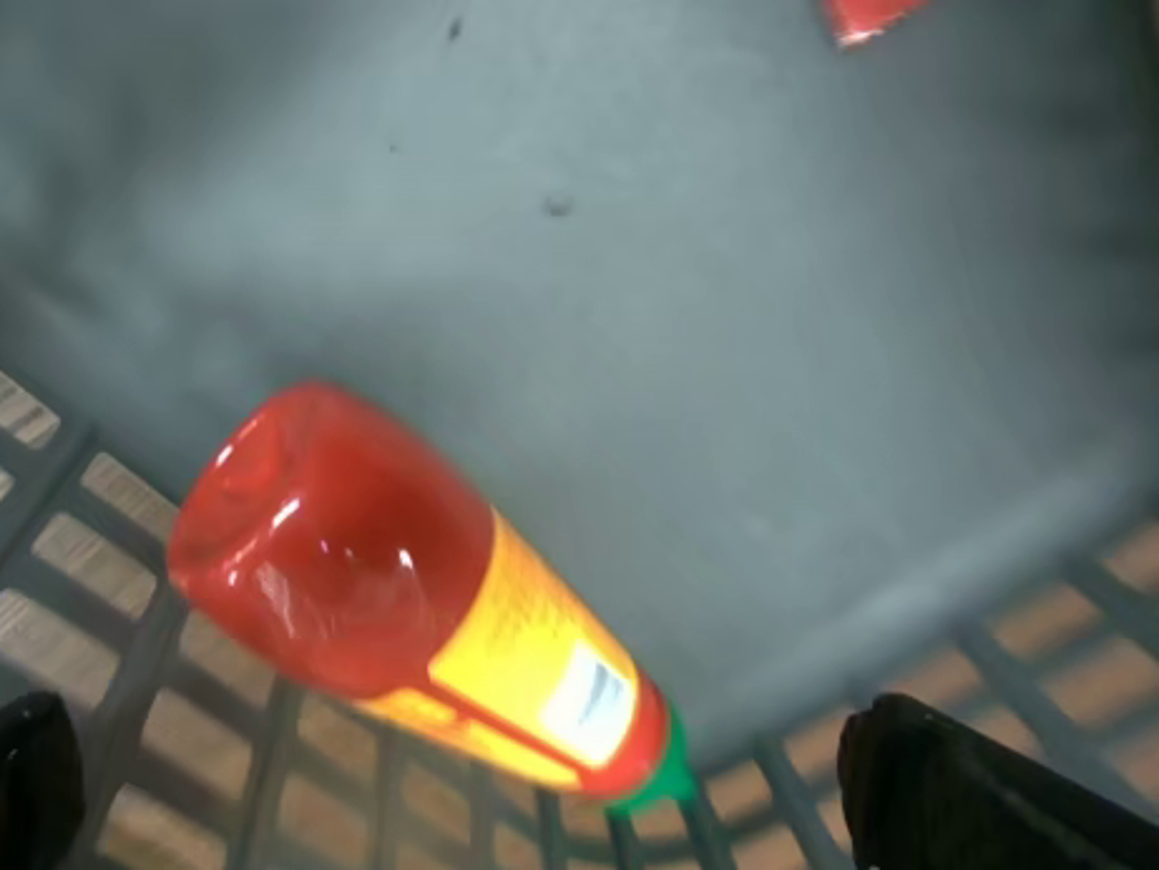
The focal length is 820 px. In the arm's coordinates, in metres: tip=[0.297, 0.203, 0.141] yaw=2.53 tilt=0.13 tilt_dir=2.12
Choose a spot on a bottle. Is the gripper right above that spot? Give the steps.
Bottle: at (355, 564)
Going straight down, the gripper lands at: (413, 348)
Error right in the picture ≈ -0.014 m
Error up in the picture ≈ -0.025 m
Picture right, in the arm's axes = (cos(yaw), sin(yaw)) = (cos(2.53), sin(2.53)) = (-0.819, 0.574)
Picture up, in the arm's axes = (-sin(yaw), cos(yaw)) = (-0.574, -0.819)
Move = error right * picture right + error up * picture up = -0.014 * (-0.819, 0.574) + (-0.025) * (-0.574, -0.819) = (0.026, 0.012) m
New position = tip + move = (0.297, 0.203) + (0.026, 0.012) = (0.323, 0.215) m
Length of the move = sqrt(0.026^2 + 0.012^2) = 0.029 m
Lined up (within 0.02 m)? 0.029 >= 0.02, so no
